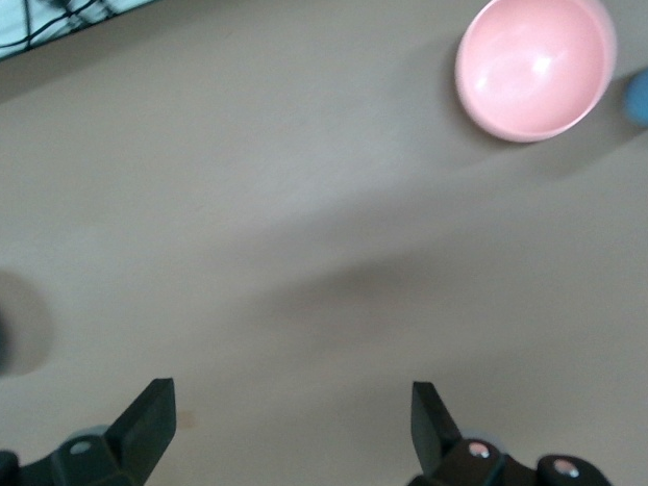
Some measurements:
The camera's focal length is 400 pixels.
- 3D distance between the pink bowl at pixel (536,61) and the spot at (476,429): 41 centimeters
- the pink bowl at pixel (536,61) vs the spot at (26,270) farther: the spot at (26,270)
- farther target (the spot at (49,147), the spot at (456,459)): the spot at (49,147)
- more remote of the spot at (587,368) and the spot at (416,426): the spot at (587,368)
- line length the spot at (26,270) to the spot at (587,368): 67 centimeters
- distance camera to the spot at (588,372): 46 centimeters
- the spot at (476,429) depth (from camera): 47 centimeters
